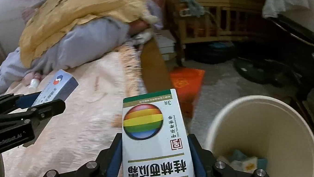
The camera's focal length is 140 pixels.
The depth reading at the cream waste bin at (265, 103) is 23.4cm.
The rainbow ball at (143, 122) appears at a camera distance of 11.4cm.
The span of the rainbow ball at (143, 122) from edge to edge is 3.3cm.
